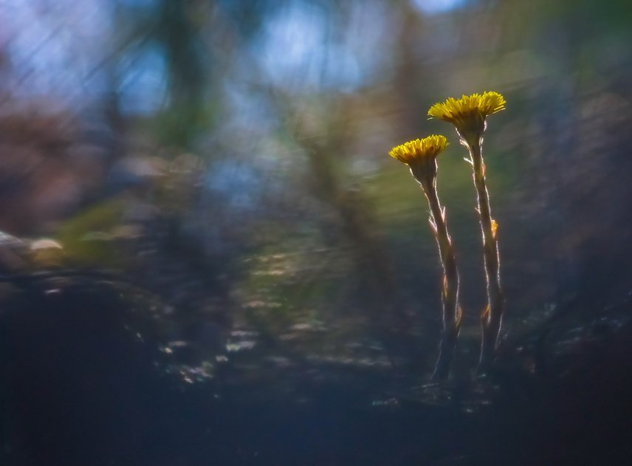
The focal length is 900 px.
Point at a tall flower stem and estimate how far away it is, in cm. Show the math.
Pixel: (439, 227)
Edges: (421, 139), (446, 378)
Span in the image = √((446 - 421)² + (378 - 139)²) = 240 px
Actual span ≈ 8.8 cm
Depth = focal length · actual span / span in the image = 900 · 8.8 / 240 = 33.0 cm
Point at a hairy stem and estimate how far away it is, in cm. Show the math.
Pixel: (491, 265)
Edges: (480, 145), (489, 367)
Span in the image = √((489 - 480)² + (367 - 145)²) = 222 px
Actual span ≈ 8.1 cm
Depth = focal length · actual span / span in the image = 900 · 8.1 / 222 = 32.8 cm
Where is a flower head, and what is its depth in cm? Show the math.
Pixel: (469, 112)
Edges: (431, 117), (504, 106)
Span in the image = √((504 - 431)² + (117 - 106)²) = 74 px
Actual span ≈ 2.6 cm
Depth = focal length · actual span / span in the image = 900 · 2.6 / 74 = 31.6 cm
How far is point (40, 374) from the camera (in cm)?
35.8
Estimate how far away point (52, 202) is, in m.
0.433
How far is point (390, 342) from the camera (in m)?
0.382
